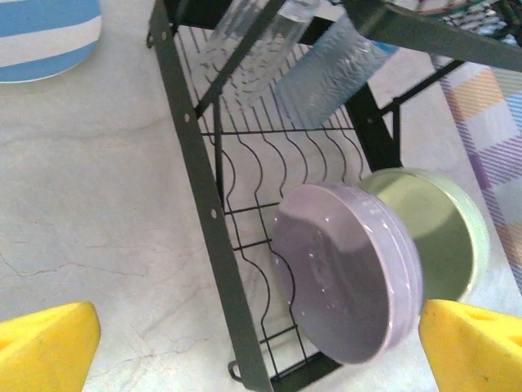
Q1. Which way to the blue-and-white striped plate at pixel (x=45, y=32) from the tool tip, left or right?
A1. left

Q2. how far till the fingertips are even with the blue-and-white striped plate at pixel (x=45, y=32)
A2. 27.9 centimeters

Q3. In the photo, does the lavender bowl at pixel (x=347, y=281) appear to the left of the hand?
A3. no

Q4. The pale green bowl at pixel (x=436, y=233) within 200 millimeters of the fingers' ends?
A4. no

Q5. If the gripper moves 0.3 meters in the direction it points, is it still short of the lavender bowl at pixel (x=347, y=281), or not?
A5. no

